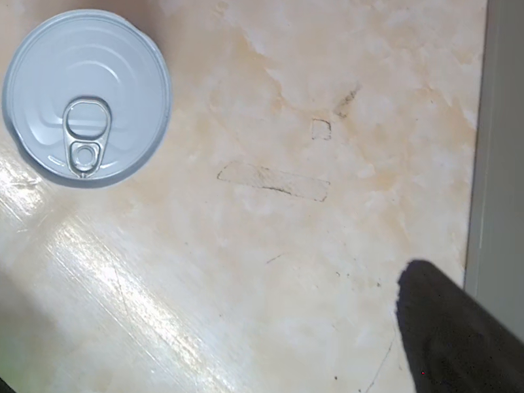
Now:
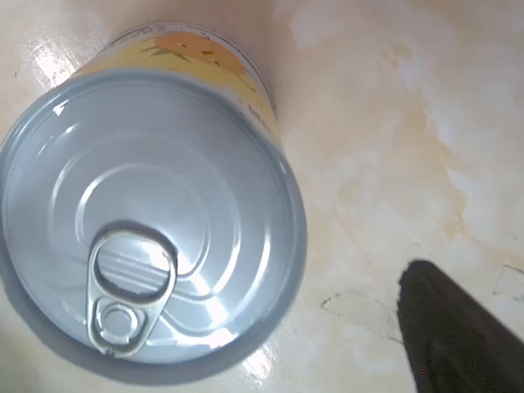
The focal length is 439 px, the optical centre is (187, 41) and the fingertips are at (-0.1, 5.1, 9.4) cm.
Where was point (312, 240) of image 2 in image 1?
[201, 131]
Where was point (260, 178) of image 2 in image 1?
[143, 55]
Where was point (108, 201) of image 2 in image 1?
[69, 86]
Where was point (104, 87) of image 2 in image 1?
[58, 26]
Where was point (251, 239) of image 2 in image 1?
[145, 91]
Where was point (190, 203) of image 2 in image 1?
[112, 78]
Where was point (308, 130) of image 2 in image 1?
[182, 64]
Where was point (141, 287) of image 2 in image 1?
[93, 132]
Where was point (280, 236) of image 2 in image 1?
[159, 86]
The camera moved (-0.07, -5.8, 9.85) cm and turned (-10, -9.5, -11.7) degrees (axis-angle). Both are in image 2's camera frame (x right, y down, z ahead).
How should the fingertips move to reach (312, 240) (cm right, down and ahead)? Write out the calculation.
Same point in image 1: (201, 131)
Lens distortion: small
With the camera's turn undone = (201, 131) rotated by (10, 9.5, 11.7) degrees = (263, 63)
Shift in y = 63 - 240 = -177 px
Pixels from centre = 63 - 41 = 22 px
Depth = (focal length × move down - pixels from centre × move ahead) / shift = (439 × (-5.8) - 22 × 9.85) / (-177) = (-2546.2 - 216.7) / (-177) = -2762.9 / (-177) = 15.6 cm
Right of the camera ≈ 4.5 cm
Down from the camera ≈ 6.6 cm
From the fingertips = (right, down, depth) - fingertips = (4.5, 6.6, 15.6) - (-0.1, 5.1, 9.4) = (4.6, 1.5, 6.2) cm
Between the fingers? no
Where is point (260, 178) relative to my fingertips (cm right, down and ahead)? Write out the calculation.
Same point in image 1: (143, 55)
Lens distortion: small
With the camera's turn undone = (143, 55) rotated by (10, 9.5, 11.7) degrees = (222, -23)
Shift in y = -23 - 178 = -201 px
Pixels from centre = -23 - 41 = -64 px
Depth = (focal length × move down - pixels from centre × move ahead) / shift = (439 × (-5.8) - (-64) × 9.85) / (-201) = (-2546.2 - (-630.4)) / (-201) = -1915.8 / (-201) = 9.5 cm
Right of the camera ≈ 1.6 cm
Down from the camera ≈ 2.8 cm
From the fingertips = (right, down, depth) - fingertips = (1.6, 2.8, 9.5) - (-0.1, 5.1, 9.4) = (1.7, -2.3, 0.1) cm
Between the fingers? no
